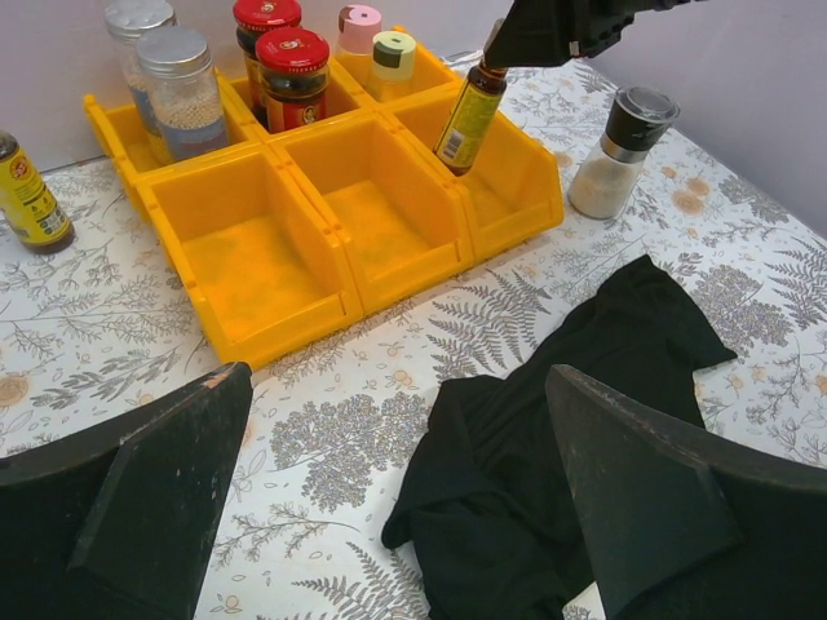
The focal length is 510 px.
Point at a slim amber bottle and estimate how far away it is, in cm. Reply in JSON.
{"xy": [467, 119], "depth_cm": 46.4}
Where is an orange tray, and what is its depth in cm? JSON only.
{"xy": [297, 279], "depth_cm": 47.1}
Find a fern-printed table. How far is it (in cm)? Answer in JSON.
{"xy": [104, 349], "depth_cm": 41.4}
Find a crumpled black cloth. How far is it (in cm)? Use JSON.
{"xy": [523, 429], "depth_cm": 39.1}
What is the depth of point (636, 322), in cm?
44.9
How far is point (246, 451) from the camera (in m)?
0.381
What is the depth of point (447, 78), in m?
0.563
